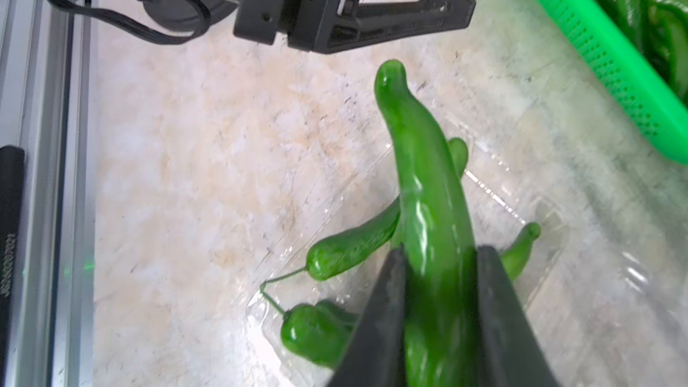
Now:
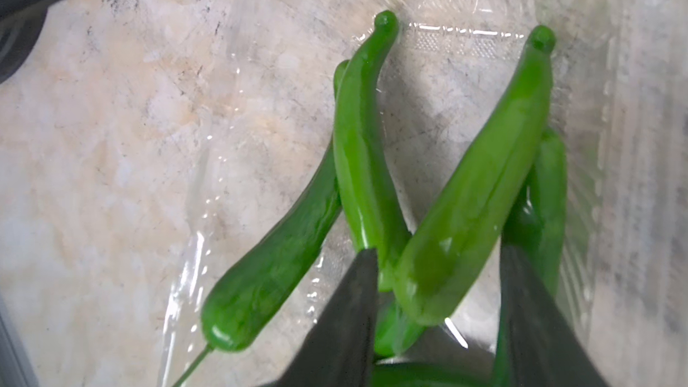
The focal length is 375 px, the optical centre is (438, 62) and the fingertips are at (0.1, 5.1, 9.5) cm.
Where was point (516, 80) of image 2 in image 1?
[514, 245]
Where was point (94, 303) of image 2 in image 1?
[170, 219]
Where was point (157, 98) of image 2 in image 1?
[286, 115]
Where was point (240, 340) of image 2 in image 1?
[325, 275]
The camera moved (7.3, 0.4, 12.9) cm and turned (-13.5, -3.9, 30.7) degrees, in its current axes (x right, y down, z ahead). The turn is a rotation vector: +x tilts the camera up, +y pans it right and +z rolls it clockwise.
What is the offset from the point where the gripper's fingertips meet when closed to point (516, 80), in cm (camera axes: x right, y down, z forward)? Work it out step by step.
Match in image 1: (514, 245)
Lens distortion: small, but non-square pixels can throw off triangulation
Depth by eye ≈ 11.6 cm
Right of the camera = (x - centre x) × depth / focal length = (516 - 438) × 11.6 / 375 = 2.4 cm
Down from the camera = (y - centre y) × depth / focal length = (80 - 62) × 11.6 / 375 = 0.6 cm
Offset = (right, down, depth) - fingertips = (2.4, 0.6, 11.6) - (0.1, 5.1, 9.5) = (2.3, -4.5, 2.1) cm
Is that point where the fingertips would close? no
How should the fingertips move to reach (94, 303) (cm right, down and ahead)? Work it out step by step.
Match in image 1: (170, 219)
Lens distortion: small
With the camera's turn undone = (170, 219) rotated by (13.5, 3.9, -30.7) degrees = (309, 214)
Disparity in x = 309 - 94 = 215 px
Pixels from centre = 309 - 438 = -129 px
Depth = (focal length × move right - pixels from centre × move ahead) / disparity = (375 × 7.3 - (-129) × 12.9) / 215 = (2737.5 - (-1664.1)) / 215 = 4401.6 / 215 = 20.5 cm
Right of the camera ≈ -18.8 cm
Down from the camera ≈ 12.4 cm
Offset = (right, down, depth) - fingertips = (-18.8, 12.4, 20.5) - (0.1, 5.1, 9.5) = (-18.9, 7.3, 11.0) cm
Is that point where the fingertips would close? no
